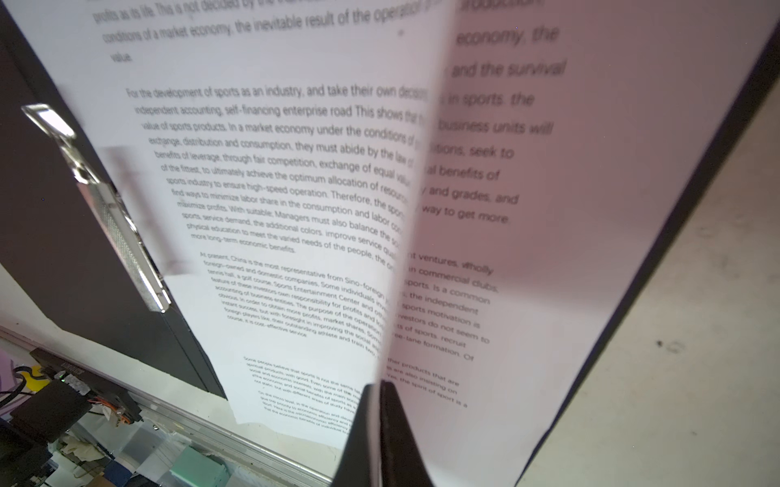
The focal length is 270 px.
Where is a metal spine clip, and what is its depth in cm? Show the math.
Location: (98, 193)
Opposite edges: (92, 210), (117, 194)
Size in pixels = √((117 - 92)² + (210 - 194)²) = 30 px
Physical size ≈ 1.3 cm
Depth = focal length × physical size / size in pixels = 270 × 1.3 / 30 = 11.7 cm
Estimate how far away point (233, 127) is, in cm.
9.9
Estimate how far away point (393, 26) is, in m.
0.07
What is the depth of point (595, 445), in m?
0.12
